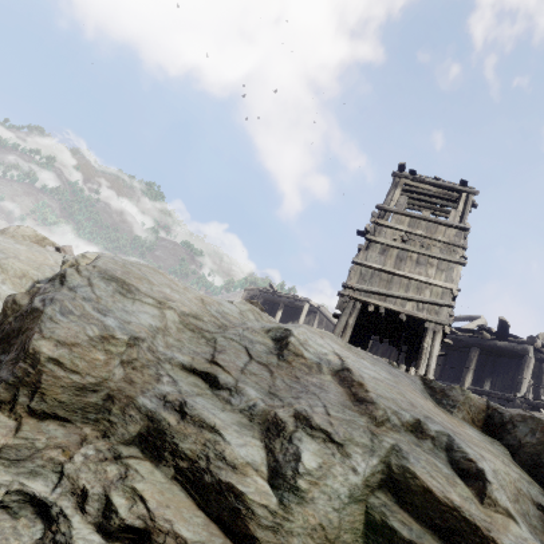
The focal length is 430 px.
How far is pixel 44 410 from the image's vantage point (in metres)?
4.70

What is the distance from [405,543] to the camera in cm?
453

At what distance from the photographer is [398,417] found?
18.3ft

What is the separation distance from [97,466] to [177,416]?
94 centimetres

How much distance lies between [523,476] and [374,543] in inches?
119

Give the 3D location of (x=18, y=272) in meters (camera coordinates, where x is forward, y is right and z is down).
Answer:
(9.25, -5.05, 0.08)

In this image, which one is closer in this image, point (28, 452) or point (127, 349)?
point (28, 452)

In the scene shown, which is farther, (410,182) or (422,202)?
(422,202)

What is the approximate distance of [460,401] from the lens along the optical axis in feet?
23.9

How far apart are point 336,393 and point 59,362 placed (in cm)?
339

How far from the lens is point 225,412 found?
5.20m

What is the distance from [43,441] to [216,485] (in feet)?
6.04

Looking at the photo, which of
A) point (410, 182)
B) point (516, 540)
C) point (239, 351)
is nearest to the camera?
point (516, 540)

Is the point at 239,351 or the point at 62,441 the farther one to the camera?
the point at 239,351

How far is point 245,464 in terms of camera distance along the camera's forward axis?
4.60m

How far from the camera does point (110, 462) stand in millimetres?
4676

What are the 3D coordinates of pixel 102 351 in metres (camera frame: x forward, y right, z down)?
(5.09, -1.92, 0.95)

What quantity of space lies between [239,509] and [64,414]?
7.04 feet

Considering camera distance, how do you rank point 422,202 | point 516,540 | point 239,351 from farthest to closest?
point 422,202, point 239,351, point 516,540

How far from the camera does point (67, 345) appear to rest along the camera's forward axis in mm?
4825

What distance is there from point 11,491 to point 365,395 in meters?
4.10

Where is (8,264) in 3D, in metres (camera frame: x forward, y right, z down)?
(9.28, -5.24, -0.08)

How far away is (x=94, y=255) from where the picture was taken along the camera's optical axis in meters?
8.49
